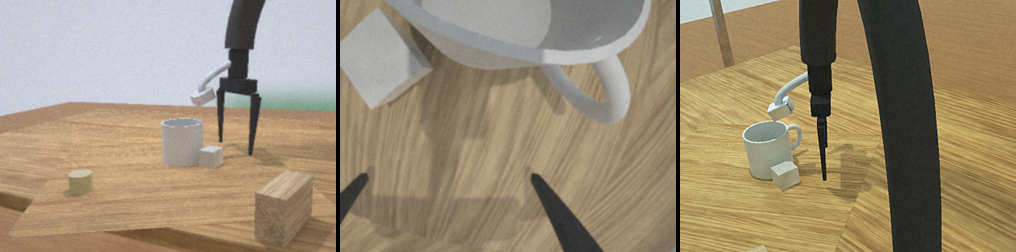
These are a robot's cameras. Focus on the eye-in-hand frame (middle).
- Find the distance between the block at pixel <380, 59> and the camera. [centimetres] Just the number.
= 6.8
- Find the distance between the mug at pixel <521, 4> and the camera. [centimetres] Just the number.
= 10.4
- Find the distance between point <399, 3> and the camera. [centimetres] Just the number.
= 2.9
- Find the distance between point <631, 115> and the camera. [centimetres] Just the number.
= 15.1
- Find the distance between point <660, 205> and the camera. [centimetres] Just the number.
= 21.8
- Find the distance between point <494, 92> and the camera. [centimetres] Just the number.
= 11.9
